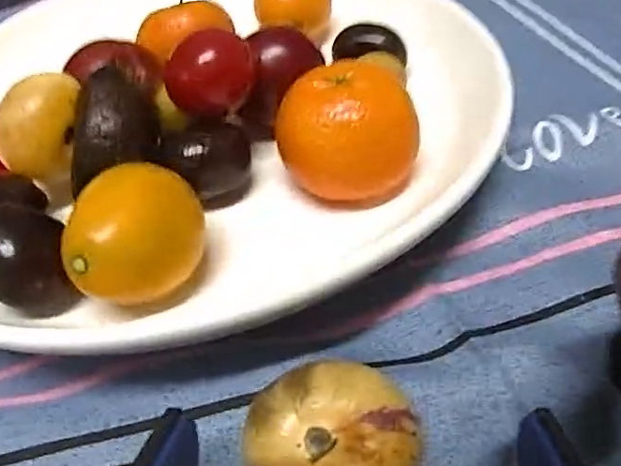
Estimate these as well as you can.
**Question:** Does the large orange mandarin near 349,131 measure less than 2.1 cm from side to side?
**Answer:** Nope

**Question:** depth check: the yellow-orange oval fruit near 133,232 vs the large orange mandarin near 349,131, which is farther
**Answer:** The large orange mandarin

